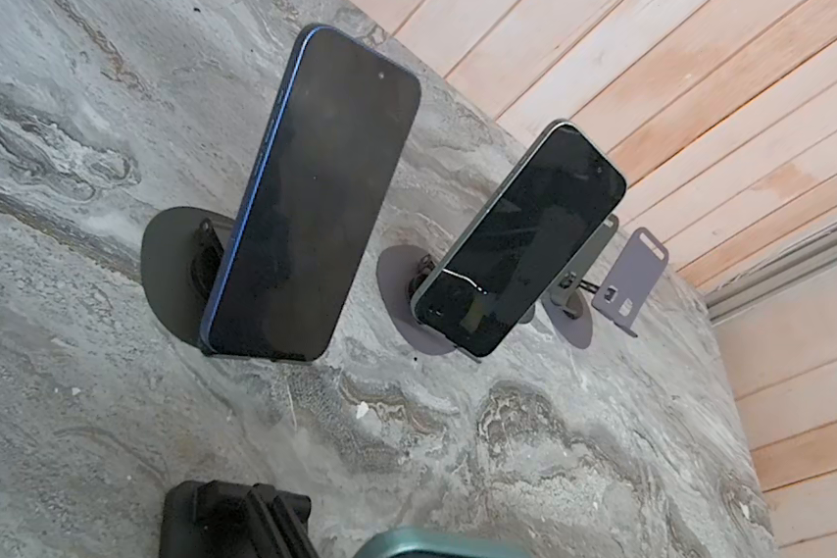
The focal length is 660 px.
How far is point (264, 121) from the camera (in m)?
0.431
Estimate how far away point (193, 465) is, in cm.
30.2
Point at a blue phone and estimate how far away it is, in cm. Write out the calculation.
Pixel: (344, 113)
Edge pixels: (260, 356), (366, 47)
Apparent span = √((366 - 260)² + (356 - 47)²) = 327 px
True span ≈ 14.0 cm
Depth = focal length · true span / apparent span = 660 · 14.0 / 327 = 28.3 cm
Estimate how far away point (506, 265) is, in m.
0.400
